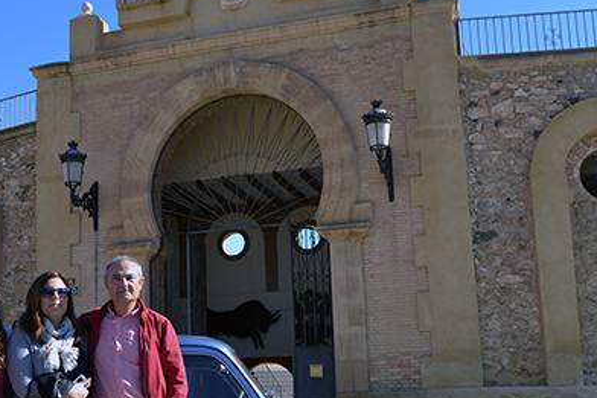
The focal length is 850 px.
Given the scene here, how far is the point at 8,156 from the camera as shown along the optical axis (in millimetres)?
16724

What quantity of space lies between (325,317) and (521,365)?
11.1 ft

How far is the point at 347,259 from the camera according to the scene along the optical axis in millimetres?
14030

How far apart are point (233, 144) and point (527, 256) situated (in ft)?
18.5

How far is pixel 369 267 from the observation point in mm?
14011

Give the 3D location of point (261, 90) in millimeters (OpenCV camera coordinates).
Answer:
(-676, -1909, 15268)

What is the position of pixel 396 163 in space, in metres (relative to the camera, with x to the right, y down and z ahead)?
(1.59, -0.57, 14.34)

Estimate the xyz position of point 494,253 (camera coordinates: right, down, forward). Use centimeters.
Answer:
(309, 88, 1395)

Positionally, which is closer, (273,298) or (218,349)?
(218,349)

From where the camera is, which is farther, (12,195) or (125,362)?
(12,195)

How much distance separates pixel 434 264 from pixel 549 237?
182cm

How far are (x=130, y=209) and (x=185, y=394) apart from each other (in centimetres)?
1019

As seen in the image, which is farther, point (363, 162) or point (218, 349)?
point (363, 162)

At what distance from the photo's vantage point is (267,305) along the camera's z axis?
22502 mm

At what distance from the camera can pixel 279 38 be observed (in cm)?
1532

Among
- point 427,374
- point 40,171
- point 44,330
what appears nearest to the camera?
point 44,330

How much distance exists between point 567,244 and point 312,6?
5.89 meters

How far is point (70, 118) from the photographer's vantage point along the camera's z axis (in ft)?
52.6

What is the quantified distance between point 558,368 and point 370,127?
468 centimetres

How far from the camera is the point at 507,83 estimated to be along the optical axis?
47.9 feet

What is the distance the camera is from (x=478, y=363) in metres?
13.5

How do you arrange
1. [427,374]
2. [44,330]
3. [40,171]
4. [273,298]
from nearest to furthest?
1. [44,330]
2. [427,374]
3. [40,171]
4. [273,298]

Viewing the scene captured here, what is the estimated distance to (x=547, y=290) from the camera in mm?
13717
